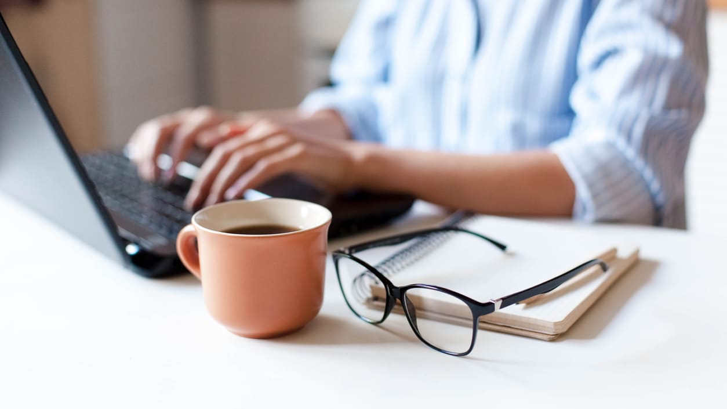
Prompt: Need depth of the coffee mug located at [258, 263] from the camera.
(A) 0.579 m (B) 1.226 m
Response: (A) 0.579 m

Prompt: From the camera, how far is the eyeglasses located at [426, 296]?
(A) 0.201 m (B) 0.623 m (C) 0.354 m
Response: (B) 0.623 m

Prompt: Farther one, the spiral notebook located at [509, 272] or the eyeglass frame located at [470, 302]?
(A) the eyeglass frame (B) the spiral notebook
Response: (B) the spiral notebook

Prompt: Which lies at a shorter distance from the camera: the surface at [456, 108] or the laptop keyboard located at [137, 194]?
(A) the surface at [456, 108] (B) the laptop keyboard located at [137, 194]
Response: (B) the laptop keyboard located at [137, 194]

